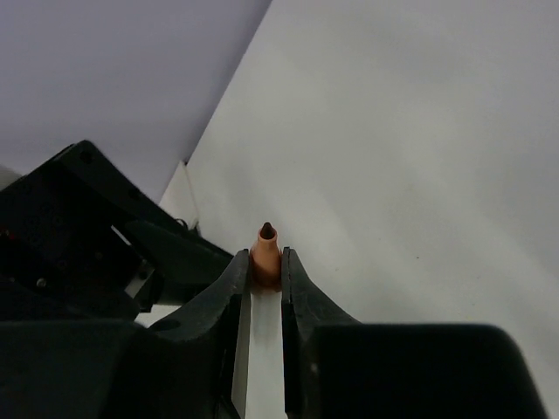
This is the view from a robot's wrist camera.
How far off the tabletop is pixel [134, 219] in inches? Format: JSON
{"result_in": 7.3}

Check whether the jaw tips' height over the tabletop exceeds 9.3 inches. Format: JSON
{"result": false}

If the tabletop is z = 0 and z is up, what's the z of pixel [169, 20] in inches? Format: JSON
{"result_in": 4.8}

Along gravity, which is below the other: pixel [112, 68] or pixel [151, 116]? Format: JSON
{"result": "pixel [151, 116]"}

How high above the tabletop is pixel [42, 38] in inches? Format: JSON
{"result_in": 10.5}

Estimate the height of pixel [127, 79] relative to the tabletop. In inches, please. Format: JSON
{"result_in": 5.7}

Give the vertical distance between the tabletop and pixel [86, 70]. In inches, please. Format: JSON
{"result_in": 8.1}

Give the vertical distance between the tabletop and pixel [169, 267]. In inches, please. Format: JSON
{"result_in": 6.1}

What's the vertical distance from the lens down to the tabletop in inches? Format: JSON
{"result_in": 9.3}

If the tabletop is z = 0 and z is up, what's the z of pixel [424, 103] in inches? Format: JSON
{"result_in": 0.0}

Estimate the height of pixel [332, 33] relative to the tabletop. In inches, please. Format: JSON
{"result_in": 0.0}

